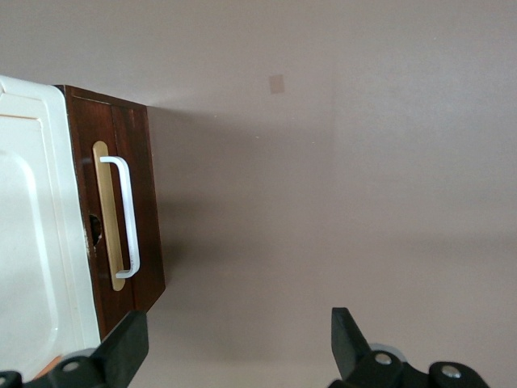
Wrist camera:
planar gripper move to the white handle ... 0.170 m to the left / 0.056 m up
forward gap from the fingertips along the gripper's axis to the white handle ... 0.261 m
